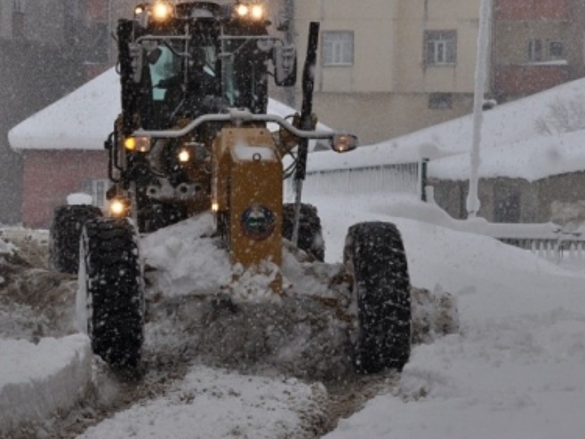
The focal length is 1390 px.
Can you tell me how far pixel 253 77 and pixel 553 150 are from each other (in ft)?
98.2

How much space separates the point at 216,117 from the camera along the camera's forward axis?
417 inches

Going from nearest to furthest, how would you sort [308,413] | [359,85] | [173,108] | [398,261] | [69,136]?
[308,413]
[398,261]
[173,108]
[69,136]
[359,85]

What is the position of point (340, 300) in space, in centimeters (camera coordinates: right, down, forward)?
(35, 60, 1023)

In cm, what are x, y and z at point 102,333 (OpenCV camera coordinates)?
(-133, 80, 964)

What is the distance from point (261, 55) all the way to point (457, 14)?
41009 mm

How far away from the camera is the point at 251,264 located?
1005 cm

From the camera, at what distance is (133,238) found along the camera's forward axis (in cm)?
997

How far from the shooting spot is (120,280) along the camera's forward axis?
9725 millimetres

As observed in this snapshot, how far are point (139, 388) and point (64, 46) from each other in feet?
166

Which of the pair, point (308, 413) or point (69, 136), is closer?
point (308, 413)

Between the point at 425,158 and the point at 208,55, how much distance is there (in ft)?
62.2

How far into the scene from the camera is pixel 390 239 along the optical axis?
33.7 feet

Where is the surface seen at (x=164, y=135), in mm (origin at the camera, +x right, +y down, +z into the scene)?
(-986, -650, 10658)

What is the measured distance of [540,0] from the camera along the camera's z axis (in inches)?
2130

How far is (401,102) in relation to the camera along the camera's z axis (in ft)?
172

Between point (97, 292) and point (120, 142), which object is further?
point (120, 142)

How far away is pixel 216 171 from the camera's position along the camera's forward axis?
1048 cm

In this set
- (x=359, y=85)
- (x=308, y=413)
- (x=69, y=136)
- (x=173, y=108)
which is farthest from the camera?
(x=359, y=85)

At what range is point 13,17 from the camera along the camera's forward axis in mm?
55567

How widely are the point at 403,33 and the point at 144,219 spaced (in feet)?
136

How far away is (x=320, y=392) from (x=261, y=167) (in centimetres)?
178

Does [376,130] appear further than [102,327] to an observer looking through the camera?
Yes
